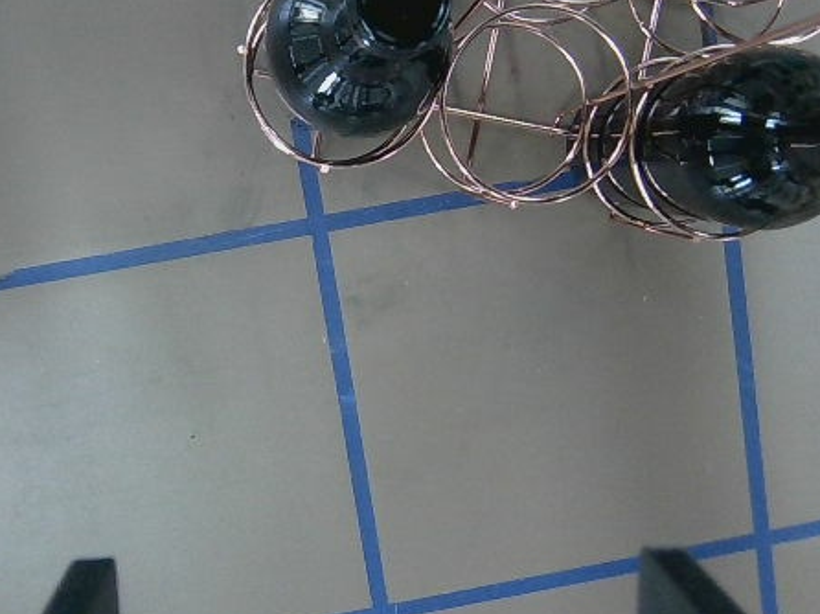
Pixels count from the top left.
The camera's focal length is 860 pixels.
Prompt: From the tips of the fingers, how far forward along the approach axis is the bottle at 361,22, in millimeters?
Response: 79 millimeters

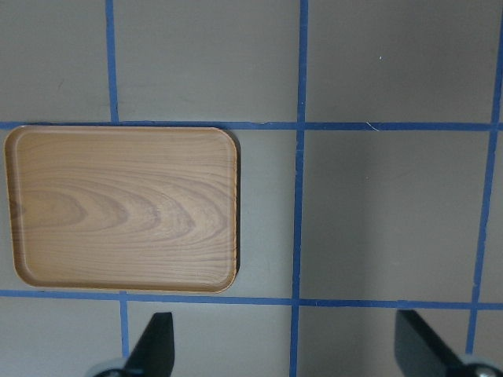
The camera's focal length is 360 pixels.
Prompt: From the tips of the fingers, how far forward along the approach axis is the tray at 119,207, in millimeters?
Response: 333 millimeters

